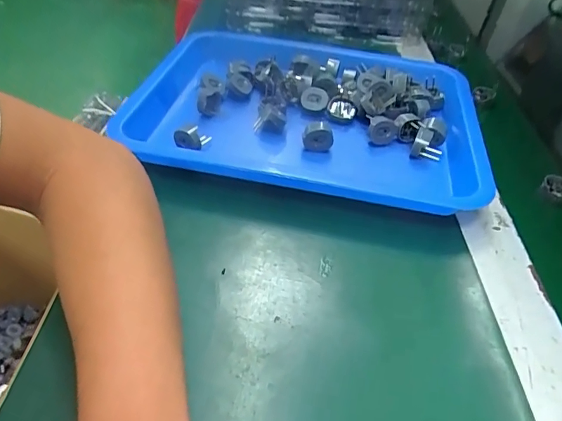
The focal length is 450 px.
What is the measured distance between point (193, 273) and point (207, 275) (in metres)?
0.010

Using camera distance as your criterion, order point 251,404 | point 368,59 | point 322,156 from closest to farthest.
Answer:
1. point 251,404
2. point 322,156
3. point 368,59

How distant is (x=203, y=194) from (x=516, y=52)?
55.88 inches

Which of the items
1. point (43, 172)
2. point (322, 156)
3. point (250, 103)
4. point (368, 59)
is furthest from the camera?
point (368, 59)

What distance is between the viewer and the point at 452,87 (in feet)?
1.660

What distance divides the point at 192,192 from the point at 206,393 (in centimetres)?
18.0

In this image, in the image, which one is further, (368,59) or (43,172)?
(368,59)

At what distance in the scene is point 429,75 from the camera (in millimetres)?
522

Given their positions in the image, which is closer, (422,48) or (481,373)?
(481,373)

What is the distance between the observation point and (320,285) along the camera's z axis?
317mm

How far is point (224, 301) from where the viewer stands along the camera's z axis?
0.304 meters

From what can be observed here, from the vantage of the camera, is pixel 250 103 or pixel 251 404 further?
pixel 250 103

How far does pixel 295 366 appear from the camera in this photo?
0.273 metres

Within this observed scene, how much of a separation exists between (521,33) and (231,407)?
1.644 m

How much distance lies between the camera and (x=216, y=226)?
1.173 feet

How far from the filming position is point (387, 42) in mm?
668

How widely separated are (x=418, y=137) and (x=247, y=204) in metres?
0.178

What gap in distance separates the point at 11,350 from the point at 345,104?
825 millimetres

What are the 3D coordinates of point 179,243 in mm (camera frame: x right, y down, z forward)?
(-75, 25, 333)

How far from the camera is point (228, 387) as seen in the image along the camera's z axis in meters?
0.260

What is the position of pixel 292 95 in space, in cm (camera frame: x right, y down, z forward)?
(1.3, -12.7, 49.7)

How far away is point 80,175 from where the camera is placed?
27.9 cm

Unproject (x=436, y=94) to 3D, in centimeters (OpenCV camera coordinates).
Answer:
(17.6, -13.2, 51.0)
